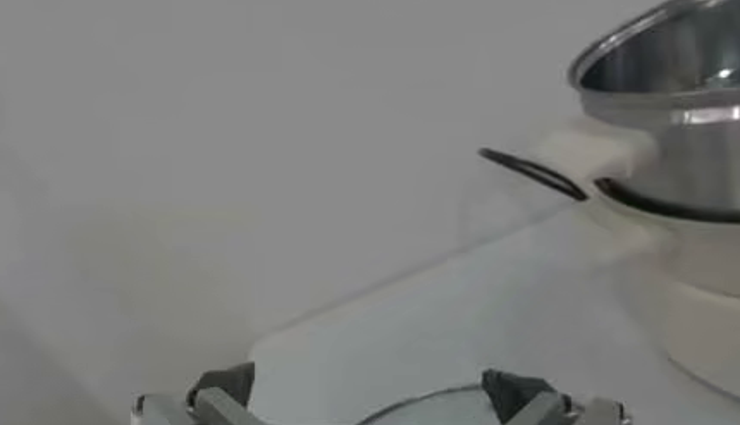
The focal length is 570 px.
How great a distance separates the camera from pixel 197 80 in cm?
60.3

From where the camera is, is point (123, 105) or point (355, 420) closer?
point (355, 420)

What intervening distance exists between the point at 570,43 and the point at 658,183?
0.351m

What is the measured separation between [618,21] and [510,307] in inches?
13.52

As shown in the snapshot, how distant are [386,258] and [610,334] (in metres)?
0.284

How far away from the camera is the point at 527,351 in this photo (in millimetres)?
520

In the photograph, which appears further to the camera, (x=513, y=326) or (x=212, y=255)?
(x=212, y=255)

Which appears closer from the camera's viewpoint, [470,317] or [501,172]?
[470,317]

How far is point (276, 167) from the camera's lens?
64.8 cm

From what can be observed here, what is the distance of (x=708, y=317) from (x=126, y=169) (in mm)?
563

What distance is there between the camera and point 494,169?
2.267ft

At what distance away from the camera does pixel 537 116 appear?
67.7 centimetres

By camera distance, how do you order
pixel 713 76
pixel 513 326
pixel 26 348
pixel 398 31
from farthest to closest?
pixel 26 348 → pixel 398 31 → pixel 513 326 → pixel 713 76

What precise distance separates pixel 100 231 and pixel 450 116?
425 millimetres

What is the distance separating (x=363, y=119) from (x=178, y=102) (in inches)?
8.04

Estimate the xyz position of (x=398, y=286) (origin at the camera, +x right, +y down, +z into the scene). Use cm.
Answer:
(3.5, 9.3, 70.6)

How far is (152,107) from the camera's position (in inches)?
23.82

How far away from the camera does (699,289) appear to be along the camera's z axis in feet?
1.226

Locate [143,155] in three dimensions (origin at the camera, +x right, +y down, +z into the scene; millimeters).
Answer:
(-252, -63, 620)

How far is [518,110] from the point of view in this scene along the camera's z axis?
2.201 ft

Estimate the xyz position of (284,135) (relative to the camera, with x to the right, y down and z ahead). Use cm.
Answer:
(-9.6, -8.6, 63.7)

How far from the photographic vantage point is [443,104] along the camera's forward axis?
65.4 cm

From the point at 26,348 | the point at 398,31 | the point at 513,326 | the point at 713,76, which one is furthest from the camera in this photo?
the point at 26,348
